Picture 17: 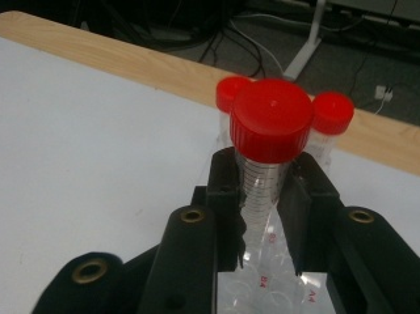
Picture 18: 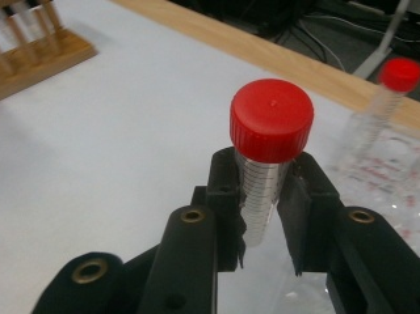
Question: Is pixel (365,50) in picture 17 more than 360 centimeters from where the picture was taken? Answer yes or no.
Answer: No.

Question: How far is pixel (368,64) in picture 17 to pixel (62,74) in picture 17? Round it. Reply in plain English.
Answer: Looks like 150 centimeters.

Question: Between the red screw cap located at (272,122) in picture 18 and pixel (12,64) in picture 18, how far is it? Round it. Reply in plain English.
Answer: It comes to 41 centimeters.

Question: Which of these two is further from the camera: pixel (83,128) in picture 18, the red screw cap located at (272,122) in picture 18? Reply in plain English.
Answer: Probably pixel (83,128) in picture 18.

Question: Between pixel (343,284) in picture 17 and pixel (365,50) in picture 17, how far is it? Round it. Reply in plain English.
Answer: About 178 centimeters, straight-line.

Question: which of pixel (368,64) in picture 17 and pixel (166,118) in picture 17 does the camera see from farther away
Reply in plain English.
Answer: Pixel (368,64) in picture 17 is more distant.

